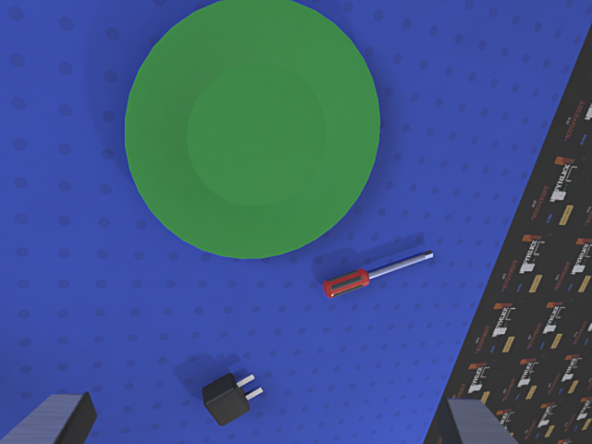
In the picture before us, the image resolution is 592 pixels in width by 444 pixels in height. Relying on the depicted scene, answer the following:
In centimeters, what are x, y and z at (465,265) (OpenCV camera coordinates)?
(19.7, 5.0, 48.3)

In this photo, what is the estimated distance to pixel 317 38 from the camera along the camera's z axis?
314 millimetres

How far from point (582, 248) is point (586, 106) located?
0.556m

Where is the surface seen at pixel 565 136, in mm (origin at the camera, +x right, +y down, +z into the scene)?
(850, -270, 1313)

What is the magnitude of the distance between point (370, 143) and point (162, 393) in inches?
12.29

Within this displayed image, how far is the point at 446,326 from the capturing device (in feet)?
1.686

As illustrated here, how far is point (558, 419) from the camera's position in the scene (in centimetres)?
201.8

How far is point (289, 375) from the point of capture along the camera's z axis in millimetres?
458

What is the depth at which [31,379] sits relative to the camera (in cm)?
36.0

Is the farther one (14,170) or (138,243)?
(138,243)

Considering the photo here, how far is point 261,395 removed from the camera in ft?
1.496

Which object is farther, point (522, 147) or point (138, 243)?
point (522, 147)

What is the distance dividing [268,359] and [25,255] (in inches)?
9.69

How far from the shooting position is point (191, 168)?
330 millimetres

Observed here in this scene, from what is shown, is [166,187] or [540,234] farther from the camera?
[540,234]

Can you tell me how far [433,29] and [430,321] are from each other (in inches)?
12.67

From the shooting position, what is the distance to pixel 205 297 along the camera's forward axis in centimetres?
38.5

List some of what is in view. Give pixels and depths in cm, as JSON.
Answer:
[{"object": "plate", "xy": [252, 128], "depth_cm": 33.4}, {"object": "screwdriver", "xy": [364, 276], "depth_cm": 41.7}, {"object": "plug", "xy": [228, 398], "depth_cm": 40.8}]
